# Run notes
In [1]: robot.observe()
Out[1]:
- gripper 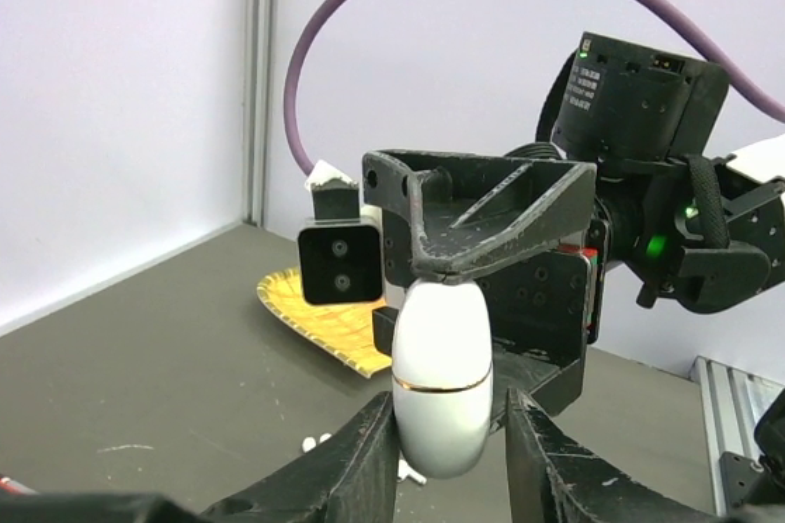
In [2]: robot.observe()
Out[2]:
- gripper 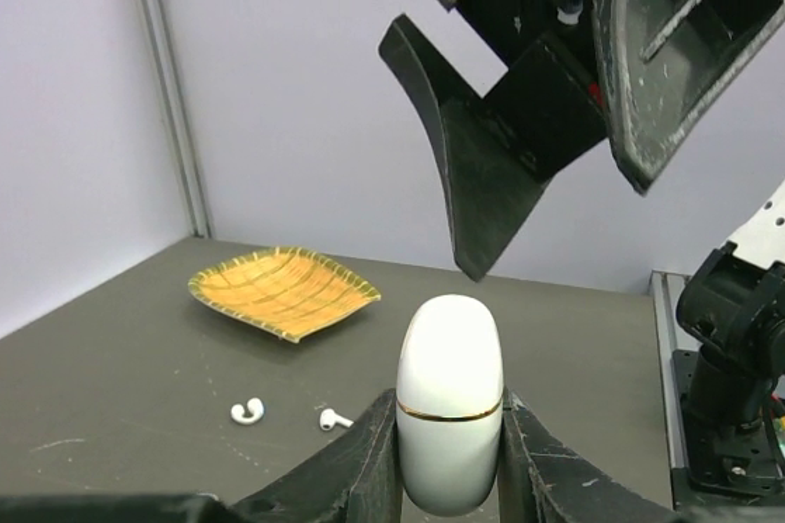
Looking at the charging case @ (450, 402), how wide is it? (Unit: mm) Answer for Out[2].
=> about 22 mm
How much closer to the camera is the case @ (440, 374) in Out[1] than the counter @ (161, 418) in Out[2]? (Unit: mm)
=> 377 mm
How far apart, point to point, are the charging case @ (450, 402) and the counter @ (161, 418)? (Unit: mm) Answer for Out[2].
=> about 469 mm
